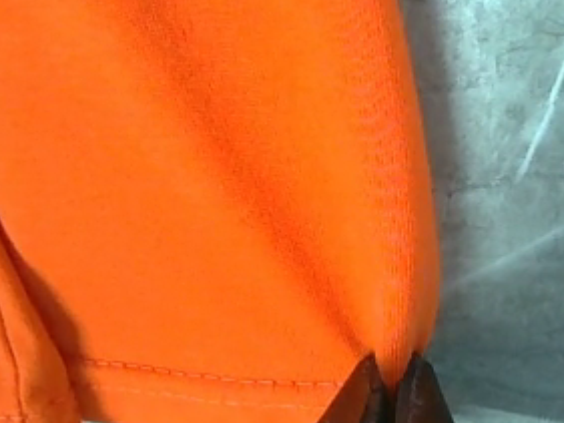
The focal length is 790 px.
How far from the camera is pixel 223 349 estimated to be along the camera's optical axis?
0.16 meters

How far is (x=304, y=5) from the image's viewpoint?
4.28 inches

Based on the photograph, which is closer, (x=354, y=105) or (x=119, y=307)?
(x=354, y=105)

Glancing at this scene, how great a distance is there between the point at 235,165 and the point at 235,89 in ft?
0.04

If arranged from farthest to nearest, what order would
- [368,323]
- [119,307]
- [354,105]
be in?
[119,307] → [368,323] → [354,105]

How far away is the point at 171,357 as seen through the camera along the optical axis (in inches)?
6.41

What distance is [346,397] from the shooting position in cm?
11.8

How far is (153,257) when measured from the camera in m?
0.15

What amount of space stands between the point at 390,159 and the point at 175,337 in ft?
0.22

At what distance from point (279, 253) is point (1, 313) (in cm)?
6.2

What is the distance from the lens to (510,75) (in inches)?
4.10

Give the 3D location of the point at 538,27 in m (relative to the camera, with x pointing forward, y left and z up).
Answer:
(0.099, -0.033, 0.024)

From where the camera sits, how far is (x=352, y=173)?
12.0cm

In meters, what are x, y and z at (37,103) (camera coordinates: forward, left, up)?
(0.136, 0.038, 0.017)

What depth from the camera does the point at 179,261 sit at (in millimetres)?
145

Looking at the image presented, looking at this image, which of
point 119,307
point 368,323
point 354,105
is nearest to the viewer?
point 354,105

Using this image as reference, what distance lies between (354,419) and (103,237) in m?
0.06

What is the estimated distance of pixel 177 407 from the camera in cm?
16.7

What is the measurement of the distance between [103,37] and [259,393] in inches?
2.90

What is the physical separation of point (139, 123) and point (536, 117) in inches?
2.41

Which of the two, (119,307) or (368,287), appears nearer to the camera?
(368,287)

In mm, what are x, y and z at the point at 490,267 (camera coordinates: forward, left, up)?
(124, -34, -9)

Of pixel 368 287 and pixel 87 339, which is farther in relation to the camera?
pixel 87 339
